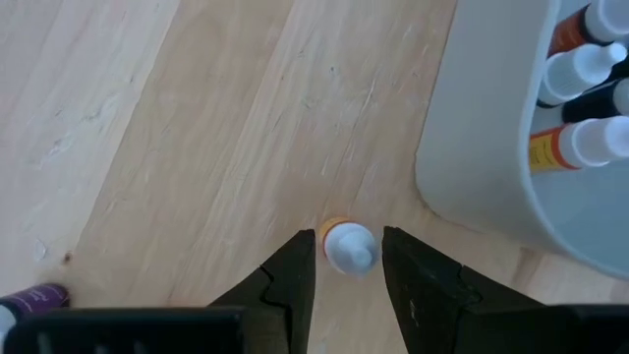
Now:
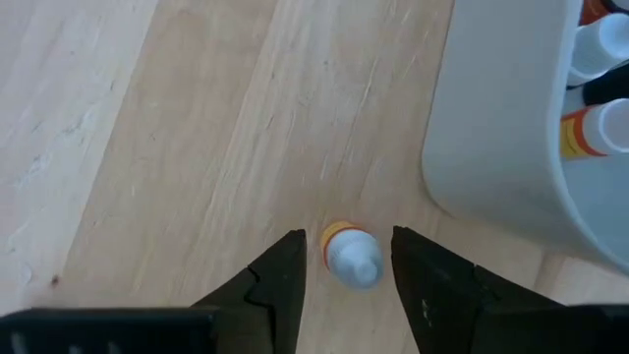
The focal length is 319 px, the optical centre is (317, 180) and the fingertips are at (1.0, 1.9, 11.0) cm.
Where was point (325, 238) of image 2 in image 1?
[324, 230]
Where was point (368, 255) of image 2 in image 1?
[363, 244]
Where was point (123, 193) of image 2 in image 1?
[137, 179]
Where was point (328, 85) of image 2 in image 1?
[333, 89]
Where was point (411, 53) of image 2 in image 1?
[410, 65]
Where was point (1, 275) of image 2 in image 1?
[17, 250]
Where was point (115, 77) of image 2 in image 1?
[134, 72]
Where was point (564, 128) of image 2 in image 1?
[541, 142]
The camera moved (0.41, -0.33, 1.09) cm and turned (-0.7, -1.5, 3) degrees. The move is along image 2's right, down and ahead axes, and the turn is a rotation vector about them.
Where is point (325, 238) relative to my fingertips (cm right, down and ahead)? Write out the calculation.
Match in image 1: (324, 230)
Lens distortion: small
Without the rotation = (324, 230) rotated by (0.7, 1.5, -3) degrees = (335, 225)
Disparity in y = 225 − 238 = -13 px
Pixels from centre = 225 − 180 = 45 px
Depth = (focal length × move down − pixels from centre × move ahead) / disparity = (319 × (-0.33) − 45 × 1.09) / (-13) = (-105.27 − 49.05) / (-13) = -154.32 / (-13) = 11.9 cm
Right of the camera = (x − centre x) × depth / focal length = (325 − 317) × 11.9 / 319 = 0.3 cm
Down from the camera = (y − centre y) × depth / focal length = (238 − 180) × 11.9 / 319 = 2.2 cm
From the fingertips = (right, down, depth) − fingertips = (0.3, 2.2, 11.9) − (1.0, 1.9, 11.0) = (-0.7, 0.3, 0.9) cm
Is that point where the fingertips would close? maybe
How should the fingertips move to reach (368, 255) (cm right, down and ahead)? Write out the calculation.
Match in image 1: (363, 244)
Lens distortion: small
Without the rotation = (363, 244) rotated by (0.7, 1.5, -3) degrees = (375, 238)
Disparity in y = 238 − 255 = -17 px
Pixels from centre = 238 − 180 = 58 px
Depth = (focal length × move down − pixels from centre × move ahead) / disparity = (319 × (-0.33) − 58 × 1.09) / (-17) = (-105.27 − 63.22) / (-17) = -168.49 / (-17) = 9.9 cm
Right of the camera = (x − centre x) × depth / focal length = (368 − 317) × 9.9 / 319 = 1.6 cm
Down from the camera = (y − centre y) × depth / focal length = (255 − 180) × 9.9 / 319 = 2.3 cm
From the fingertips = (right, down, depth) − fingertips = (1.6, 2.3, 9.9) − (1.0, 1.9, 11.0) = (0.6, 0.4, -1.1) cm
Is that point where the fingertips would close? yes
